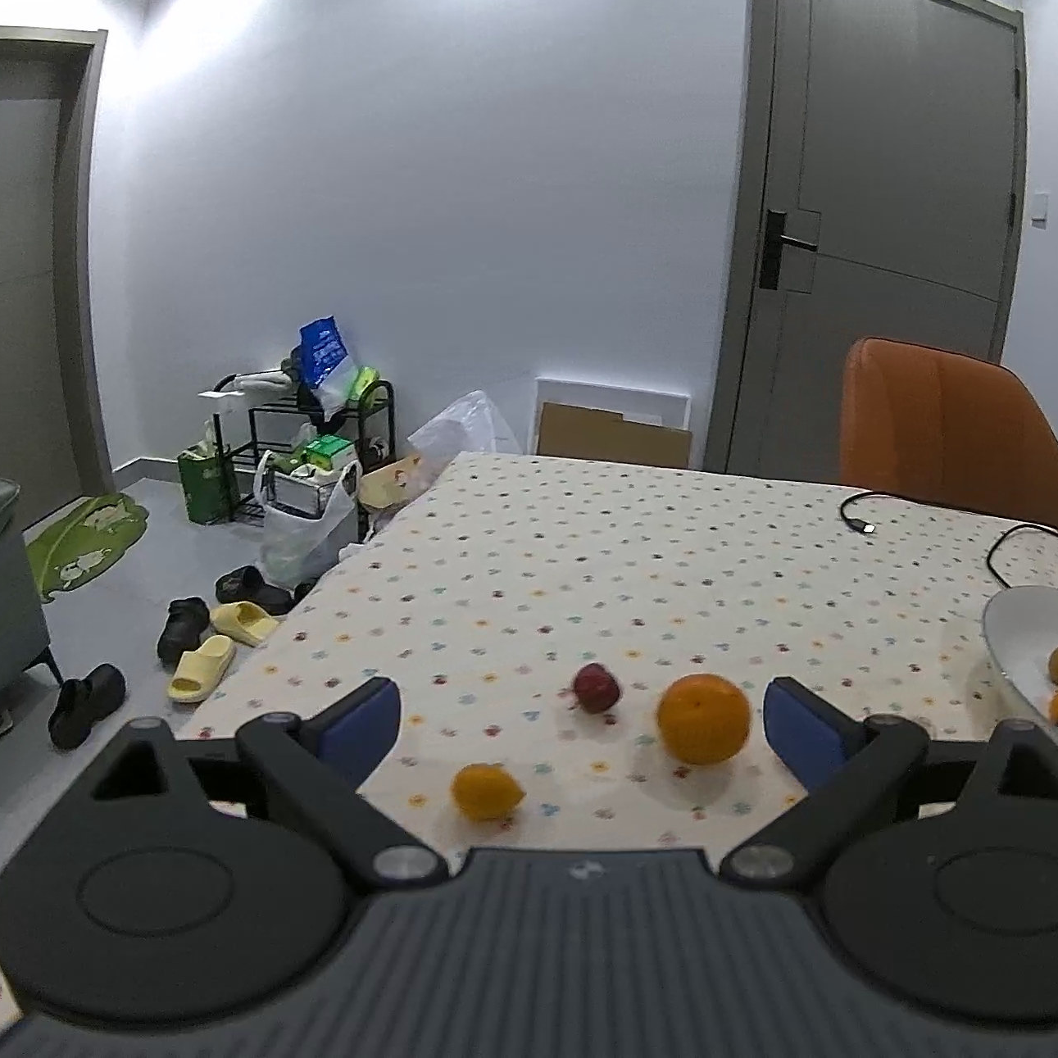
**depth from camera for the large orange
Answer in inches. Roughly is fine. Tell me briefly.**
10 inches or so.

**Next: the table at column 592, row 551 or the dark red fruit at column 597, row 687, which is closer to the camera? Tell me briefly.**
That would be the dark red fruit.

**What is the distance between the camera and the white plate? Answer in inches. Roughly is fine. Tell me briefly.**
Looks like 13 inches.

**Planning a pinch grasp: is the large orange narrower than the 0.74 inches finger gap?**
No.

